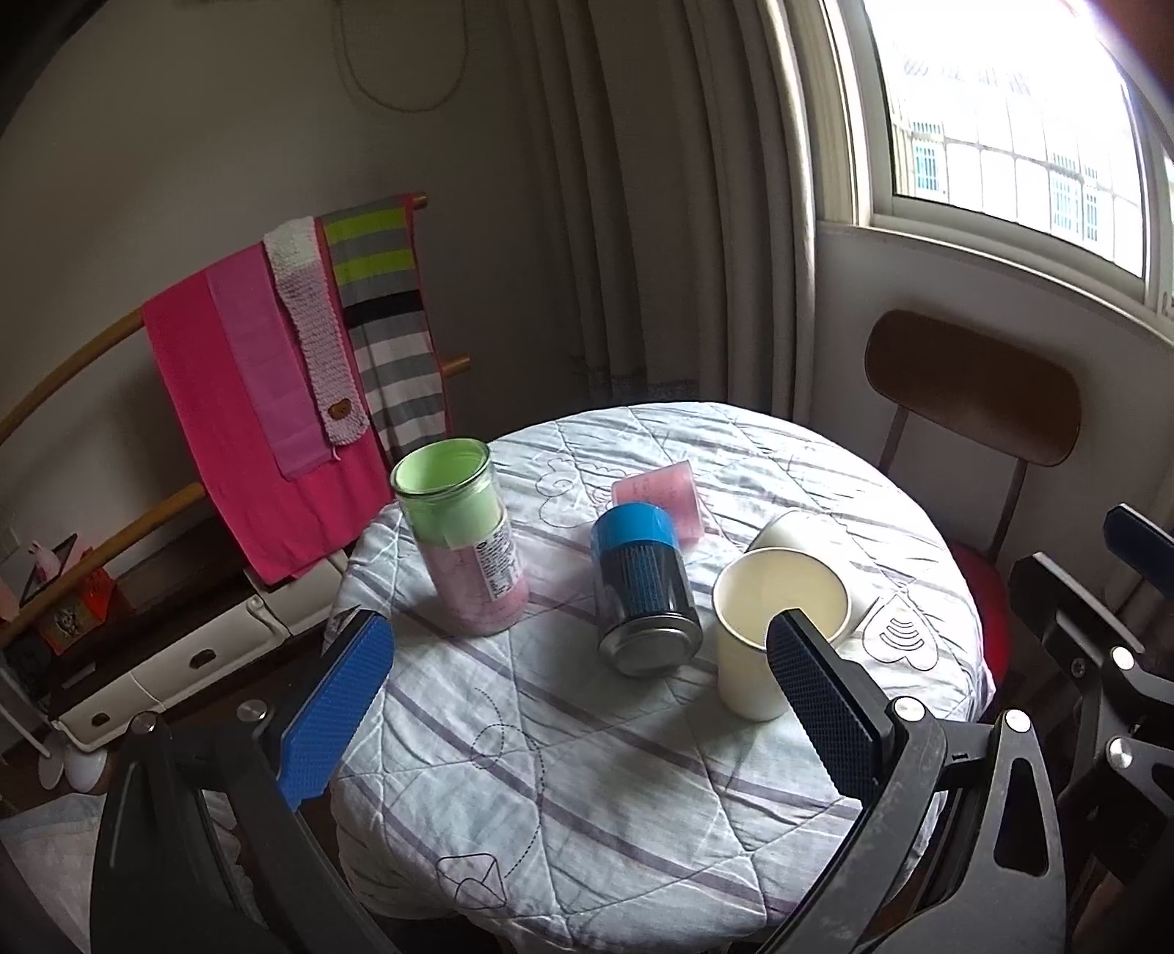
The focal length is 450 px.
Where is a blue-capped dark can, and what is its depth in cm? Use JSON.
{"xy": [646, 614], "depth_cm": 23.9}
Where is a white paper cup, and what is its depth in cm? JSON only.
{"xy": [768, 581], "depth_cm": 23.0}
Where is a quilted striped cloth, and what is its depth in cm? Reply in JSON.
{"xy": [368, 240], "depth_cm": 85.6}
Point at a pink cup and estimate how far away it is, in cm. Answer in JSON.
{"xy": [670, 488], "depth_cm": 33.9}
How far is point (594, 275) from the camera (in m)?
1.17
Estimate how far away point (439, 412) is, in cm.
110.5
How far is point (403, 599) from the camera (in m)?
0.35
